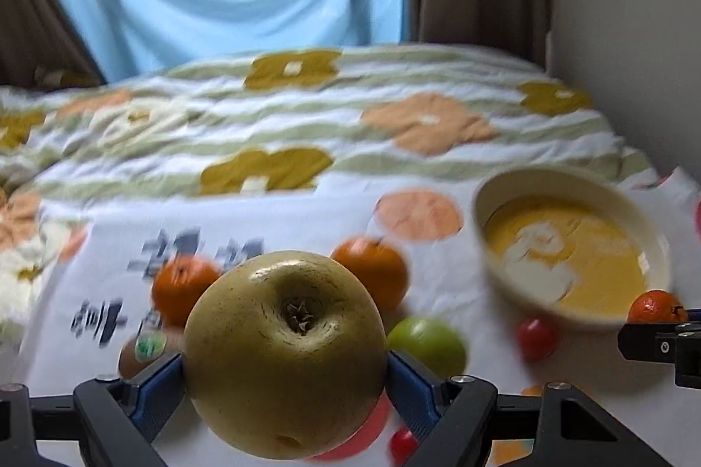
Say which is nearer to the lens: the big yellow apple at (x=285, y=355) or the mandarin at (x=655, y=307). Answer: the big yellow apple
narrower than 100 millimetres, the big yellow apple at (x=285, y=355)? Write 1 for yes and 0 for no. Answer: 1
